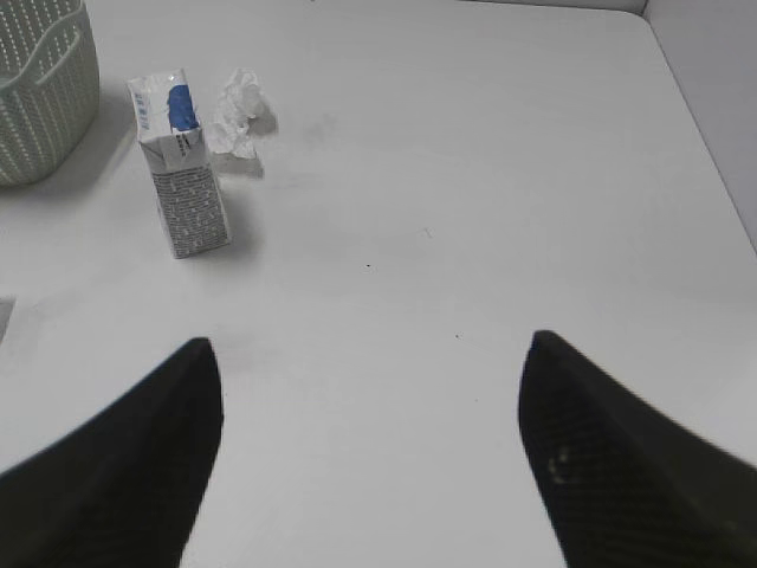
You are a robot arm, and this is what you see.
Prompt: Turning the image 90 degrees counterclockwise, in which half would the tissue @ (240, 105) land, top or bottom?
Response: Bottom

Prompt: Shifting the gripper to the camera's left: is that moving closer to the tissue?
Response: Yes

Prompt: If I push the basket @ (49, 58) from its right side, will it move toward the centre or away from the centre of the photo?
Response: Away from the centre

